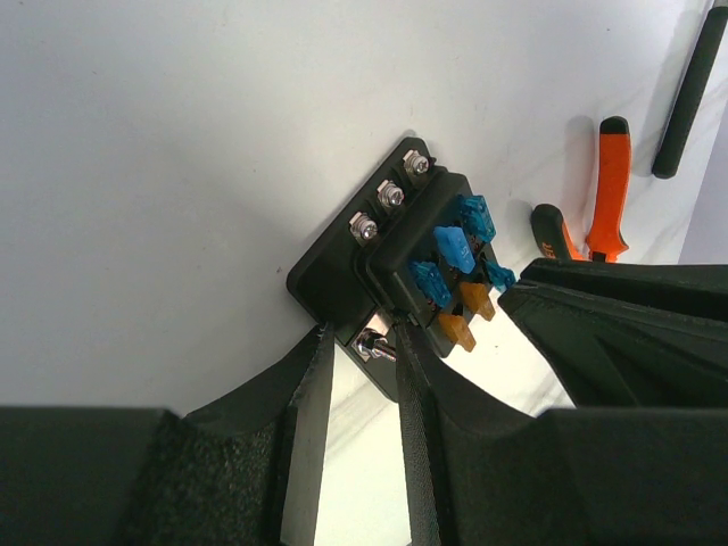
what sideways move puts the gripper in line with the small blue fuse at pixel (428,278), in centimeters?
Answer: Right: 2.7 centimeters
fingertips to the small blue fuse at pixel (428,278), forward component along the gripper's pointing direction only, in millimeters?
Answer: 9 millimeters
